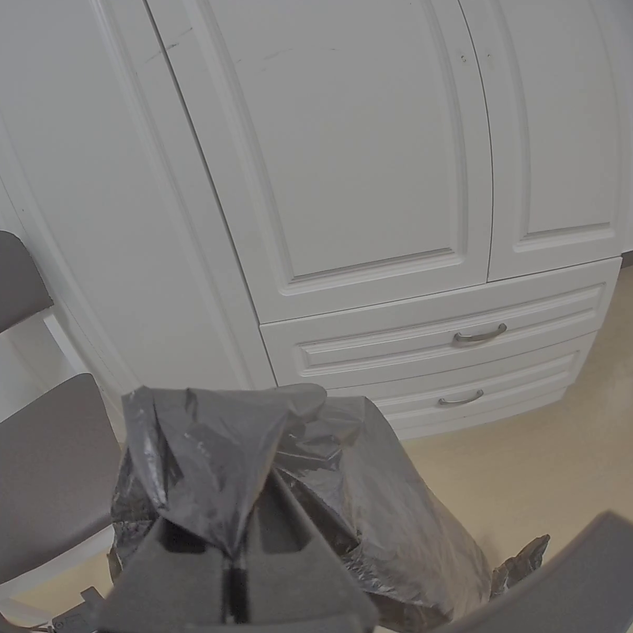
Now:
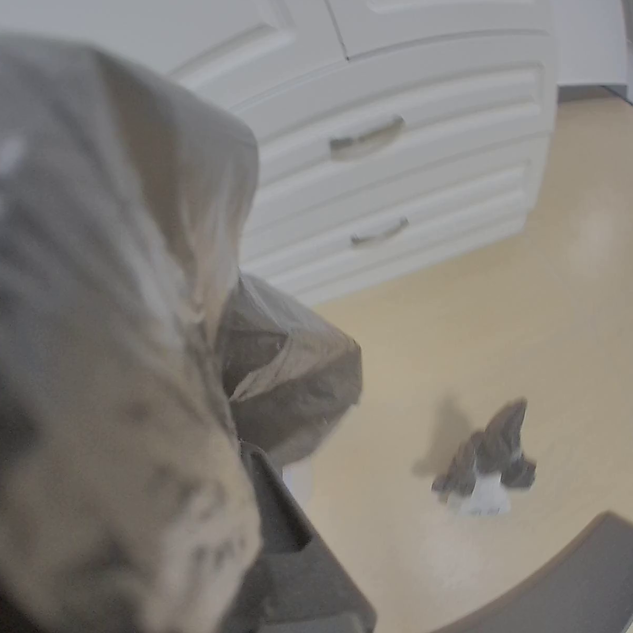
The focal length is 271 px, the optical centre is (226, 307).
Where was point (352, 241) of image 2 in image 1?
[439, 402]
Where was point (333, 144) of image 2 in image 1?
[456, 337]
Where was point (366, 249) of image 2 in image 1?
[447, 408]
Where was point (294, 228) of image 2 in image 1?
[404, 387]
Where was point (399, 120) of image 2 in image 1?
[503, 327]
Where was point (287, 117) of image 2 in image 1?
[435, 313]
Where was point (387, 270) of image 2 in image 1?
[454, 425]
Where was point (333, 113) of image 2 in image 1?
[464, 316]
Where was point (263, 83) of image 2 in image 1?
[431, 288]
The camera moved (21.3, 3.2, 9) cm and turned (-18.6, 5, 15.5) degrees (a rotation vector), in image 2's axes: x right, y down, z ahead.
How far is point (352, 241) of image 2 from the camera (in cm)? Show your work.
In image 1: (439, 402)
Lens distortion: too large to triangulate
Depth: about 44.7 cm
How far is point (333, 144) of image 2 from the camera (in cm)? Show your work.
In image 1: (456, 337)
Lens distortion: too large to triangulate
Depth: about 31.4 cm
